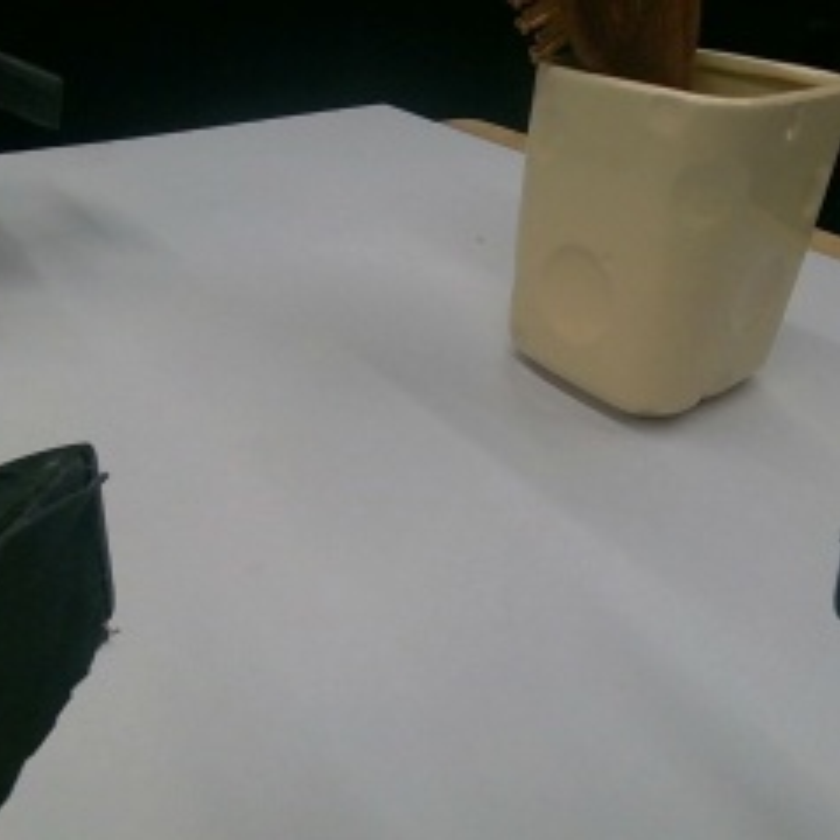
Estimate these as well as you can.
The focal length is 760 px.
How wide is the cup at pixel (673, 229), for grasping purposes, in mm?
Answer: I'd say 96 millimeters.
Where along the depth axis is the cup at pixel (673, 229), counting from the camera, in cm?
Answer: It's roughly 22.2 centimeters from the lens.
